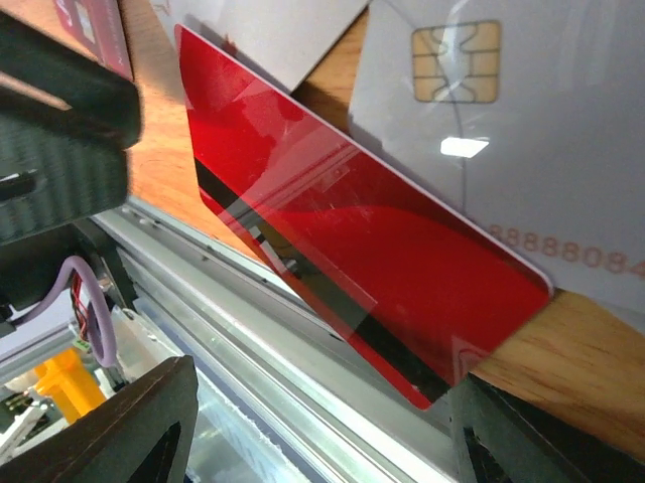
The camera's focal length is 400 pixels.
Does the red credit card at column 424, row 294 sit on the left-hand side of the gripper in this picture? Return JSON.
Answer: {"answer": false}
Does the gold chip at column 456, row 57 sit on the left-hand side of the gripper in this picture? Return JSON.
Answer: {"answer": false}
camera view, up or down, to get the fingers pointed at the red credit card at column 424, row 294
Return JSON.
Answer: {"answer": "up"}
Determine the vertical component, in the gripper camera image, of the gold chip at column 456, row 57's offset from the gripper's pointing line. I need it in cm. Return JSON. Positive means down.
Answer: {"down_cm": -7.1}
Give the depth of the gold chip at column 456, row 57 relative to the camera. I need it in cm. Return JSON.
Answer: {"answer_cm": 4.6}
